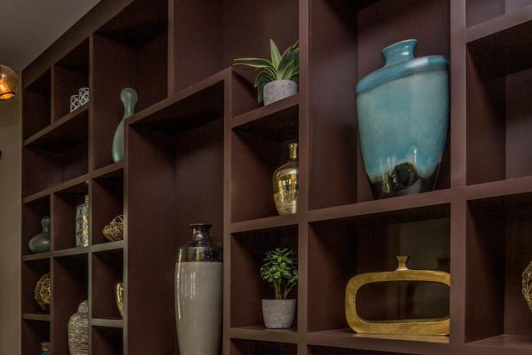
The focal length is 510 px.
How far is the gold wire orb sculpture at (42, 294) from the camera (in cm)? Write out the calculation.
Opposite edges: (45, 273), (45, 310)
Real size: about 28.7 cm
Size in pixels = 310 - 273 = 37 px
Distance from the camera = focal length * real size / size in pixels = 510 * 28.7 / 37 = 395.6 cm
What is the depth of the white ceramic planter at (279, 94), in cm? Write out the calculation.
Opposite edges: (261, 96), (297, 83)
Real size: about 15.6 cm
Size in pixels = sqrt((297 - 261)^2 + (96 - 83)^2) = 38 px
Distance from the camera = focal length * real size / size in pixels = 510 * 15.6 / 38 = 209.4 cm
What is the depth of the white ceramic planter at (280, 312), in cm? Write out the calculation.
Opposite edges: (262, 312), (296, 312)
Real size: about 14.0 cm
Size in pixels = 296 - 262 = 34 px
Distance from the camera = focal length * real size / size in pixels = 510 * 14.0 / 34 = 210.0 cm
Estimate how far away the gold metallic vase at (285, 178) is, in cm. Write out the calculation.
Opposite edges: (288, 143), (288, 214)
Real size: about 28.7 cm
Size in pixels = 214 - 143 = 71 px
Distance from the camera = focal length * real size / size in pixels = 510 * 28.7 / 71 = 206.2 cm
